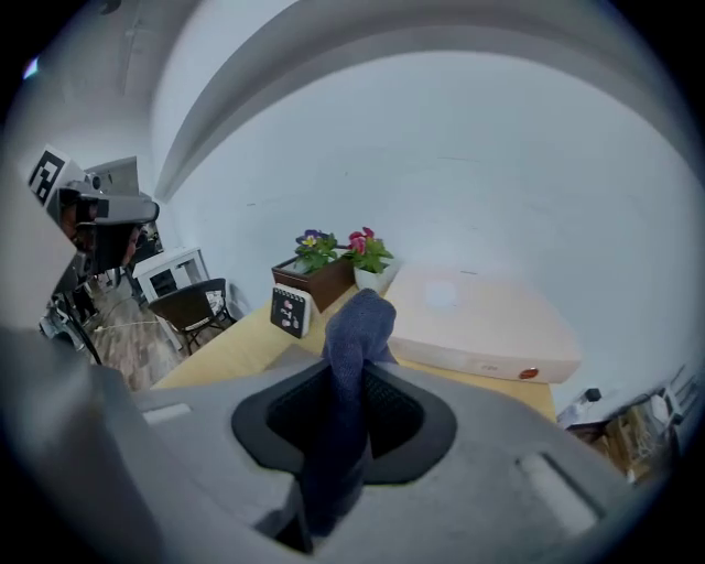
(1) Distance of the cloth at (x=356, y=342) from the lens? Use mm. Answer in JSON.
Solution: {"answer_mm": 96}
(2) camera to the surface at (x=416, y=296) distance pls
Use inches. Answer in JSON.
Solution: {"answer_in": 10.7}
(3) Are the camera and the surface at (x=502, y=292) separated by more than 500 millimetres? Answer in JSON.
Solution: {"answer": false}
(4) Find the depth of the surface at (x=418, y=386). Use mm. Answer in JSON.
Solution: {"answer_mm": 66}
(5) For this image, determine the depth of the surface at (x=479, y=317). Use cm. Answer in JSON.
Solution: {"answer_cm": 20.8}
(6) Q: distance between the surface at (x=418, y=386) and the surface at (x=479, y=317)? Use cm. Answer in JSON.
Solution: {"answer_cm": 21.5}
